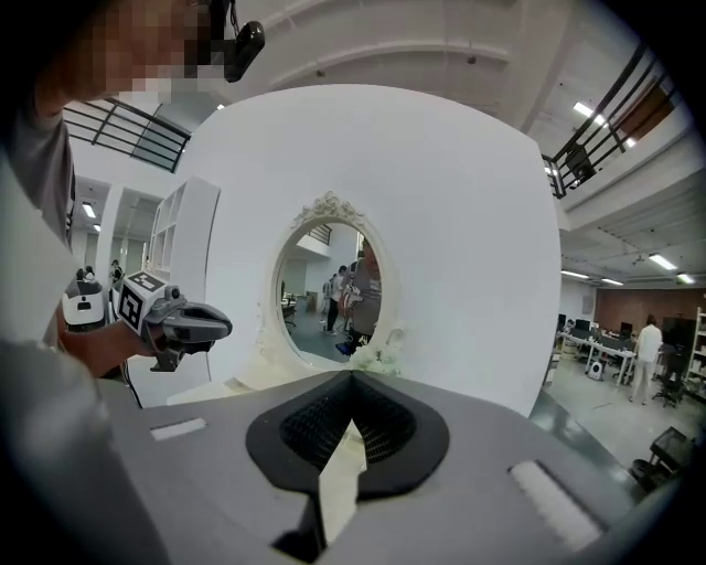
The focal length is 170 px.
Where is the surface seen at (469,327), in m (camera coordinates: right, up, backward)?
(0.374, -0.131, -0.460)

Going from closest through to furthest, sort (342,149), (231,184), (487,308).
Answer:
(487,308) < (342,149) < (231,184)

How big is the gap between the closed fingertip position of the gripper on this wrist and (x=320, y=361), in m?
0.596

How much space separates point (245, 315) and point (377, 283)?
0.677 metres

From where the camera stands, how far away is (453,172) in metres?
0.471

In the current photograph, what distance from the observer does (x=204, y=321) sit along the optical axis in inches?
8.03

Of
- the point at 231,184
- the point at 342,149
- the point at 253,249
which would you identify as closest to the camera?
the point at 342,149

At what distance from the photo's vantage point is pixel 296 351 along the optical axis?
67.3cm

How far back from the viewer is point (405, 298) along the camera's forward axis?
20.29 inches

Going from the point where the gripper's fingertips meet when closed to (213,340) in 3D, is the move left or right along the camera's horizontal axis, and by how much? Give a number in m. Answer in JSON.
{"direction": "left", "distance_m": 0.214}

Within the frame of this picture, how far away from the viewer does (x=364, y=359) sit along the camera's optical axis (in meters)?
0.416

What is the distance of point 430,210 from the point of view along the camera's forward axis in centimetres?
49.3

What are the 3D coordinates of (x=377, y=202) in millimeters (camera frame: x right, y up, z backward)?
(88, 293, -539)

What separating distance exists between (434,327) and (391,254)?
271 millimetres

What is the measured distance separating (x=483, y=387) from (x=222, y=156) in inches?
84.57

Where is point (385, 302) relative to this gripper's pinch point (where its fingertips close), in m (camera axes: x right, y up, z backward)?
(0.113, 0.000, -0.418)

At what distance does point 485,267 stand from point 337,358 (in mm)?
614

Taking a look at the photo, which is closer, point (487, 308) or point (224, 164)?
point (487, 308)

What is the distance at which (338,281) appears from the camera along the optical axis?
0.606 metres

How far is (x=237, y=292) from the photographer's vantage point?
0.775 metres

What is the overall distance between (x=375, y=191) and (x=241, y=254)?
0.722m

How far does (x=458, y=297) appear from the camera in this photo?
1.545ft

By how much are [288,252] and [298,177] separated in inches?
13.75

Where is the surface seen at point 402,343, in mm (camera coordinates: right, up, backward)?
(161, -187, -513)

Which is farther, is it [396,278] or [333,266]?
[333,266]

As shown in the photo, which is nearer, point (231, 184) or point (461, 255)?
point (461, 255)

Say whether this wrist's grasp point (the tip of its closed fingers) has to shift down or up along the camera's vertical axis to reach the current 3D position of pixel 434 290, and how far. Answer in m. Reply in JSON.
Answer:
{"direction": "up", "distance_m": 0.039}
